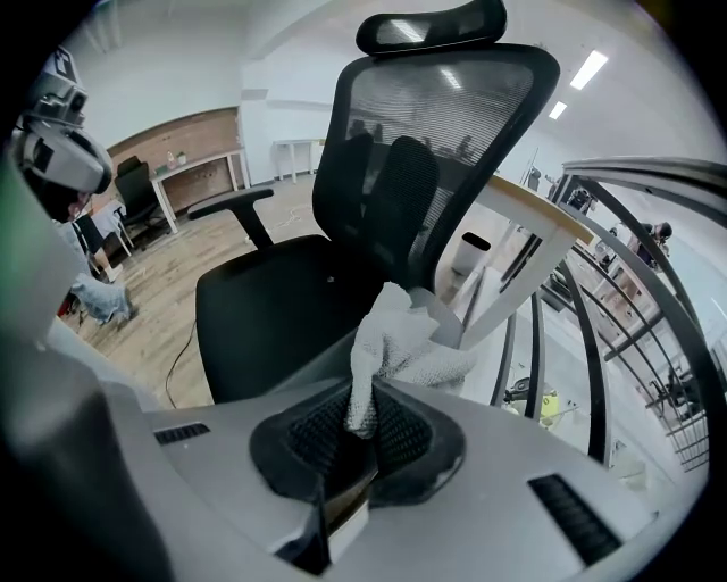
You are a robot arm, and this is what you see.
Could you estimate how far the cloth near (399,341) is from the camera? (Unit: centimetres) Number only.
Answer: 12.4
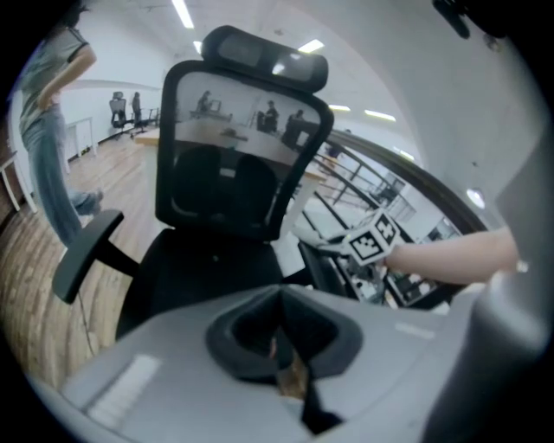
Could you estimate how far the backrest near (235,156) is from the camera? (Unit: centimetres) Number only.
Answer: 33.4
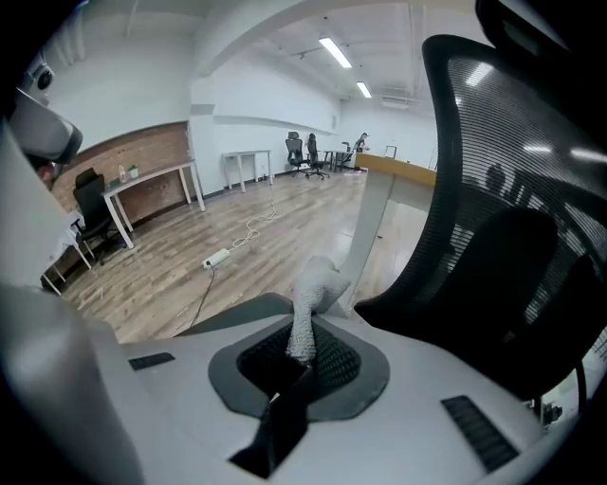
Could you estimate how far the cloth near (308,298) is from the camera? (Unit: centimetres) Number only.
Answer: 10.7
